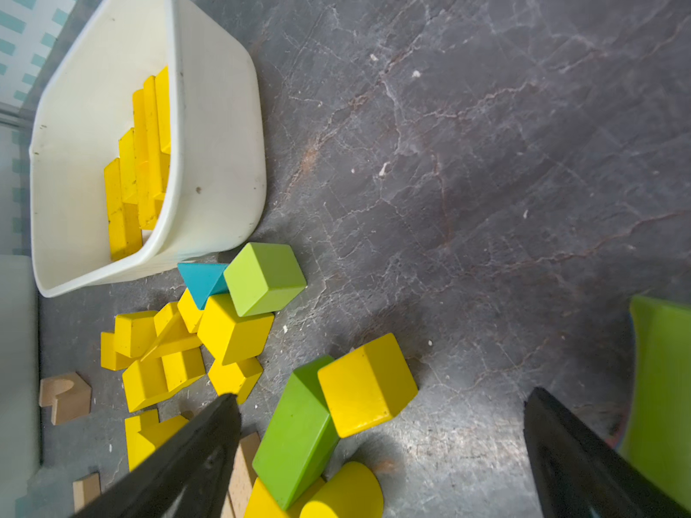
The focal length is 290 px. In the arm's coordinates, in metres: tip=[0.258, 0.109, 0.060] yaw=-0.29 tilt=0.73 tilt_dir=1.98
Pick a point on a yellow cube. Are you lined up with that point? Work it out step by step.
Yellow cube: at (367, 383)
Spot straight below the gripper: (434, 371)
Gap right in the picture ≈ -0.019 m
Gap up in the picture ≈ 0.001 m
Picture right, in the arm's axes = (cos(yaw), sin(yaw)) = (cos(-0.29), sin(-0.29)) = (0.958, -0.286)
Picture up, in the arm's axes = (-sin(yaw), cos(yaw)) = (0.286, 0.958)
Move = gap right · picture right + gap up · picture up = -0.019 · (0.958, -0.286) + 0.001 · (0.286, 0.958) = (-0.018, 0.006) m
New position = tip + move = (0.258, 0.109) + (-0.018, 0.006) = (0.240, 0.115) m
Distance to move = √((-0.018)² + 0.006²) = 0.019 m
Lined up (within 0.02 m)? 0.019 < 0.02, so yes
